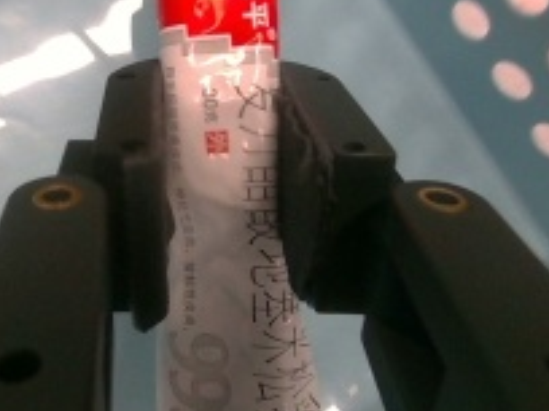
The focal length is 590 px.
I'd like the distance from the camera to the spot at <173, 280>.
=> 90 mm
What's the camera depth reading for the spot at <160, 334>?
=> 92 mm
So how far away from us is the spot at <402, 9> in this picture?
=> 136 mm
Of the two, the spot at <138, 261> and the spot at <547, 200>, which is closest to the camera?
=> the spot at <138, 261>
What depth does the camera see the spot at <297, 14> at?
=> 136 mm
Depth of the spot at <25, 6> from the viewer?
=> 120 mm
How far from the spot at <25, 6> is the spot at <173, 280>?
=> 74 mm
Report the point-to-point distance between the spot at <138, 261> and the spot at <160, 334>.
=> 18 mm
